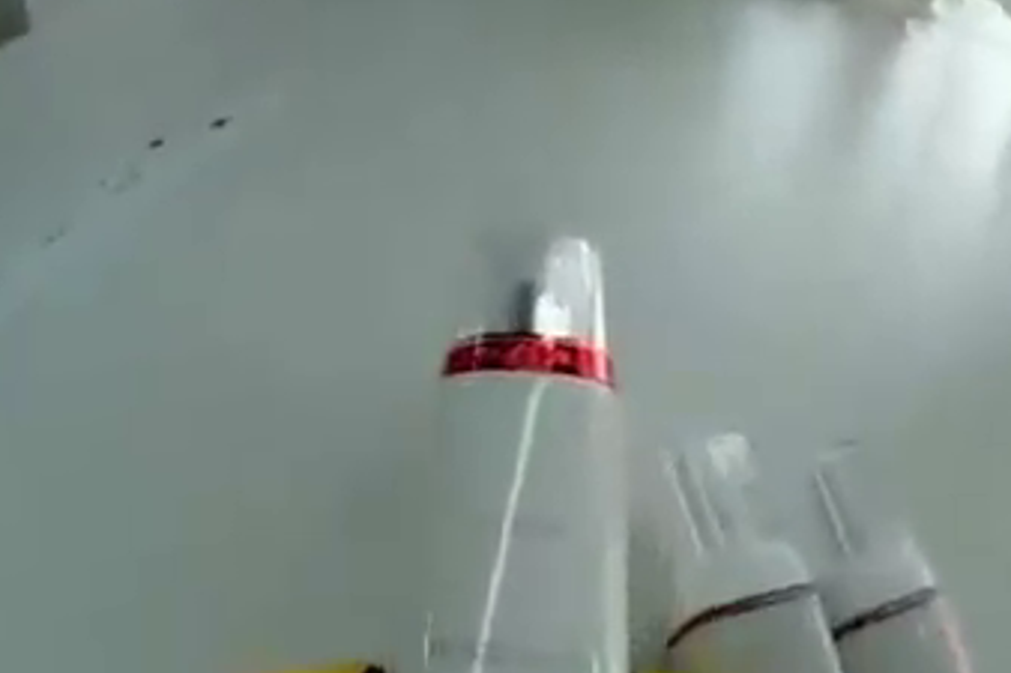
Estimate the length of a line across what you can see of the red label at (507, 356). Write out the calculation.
Real size ≈ 3.3 cm
Opposite edges: (450, 353), (611, 362)
Size in pixels = √((611 − 450)² + (362 − 353)²) = 161 px
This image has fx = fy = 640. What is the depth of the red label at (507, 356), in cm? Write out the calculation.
Depth = focal length × real size / size in pixels = 640 × 3.3 / 161 = 13.1 cm
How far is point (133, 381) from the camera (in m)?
0.174
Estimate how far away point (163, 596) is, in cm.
13.1
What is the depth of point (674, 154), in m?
0.259
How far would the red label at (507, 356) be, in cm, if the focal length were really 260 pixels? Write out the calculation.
Depth = focal length × real size / size in pixels = 260 × 3.3 / 161 = 5.3 cm
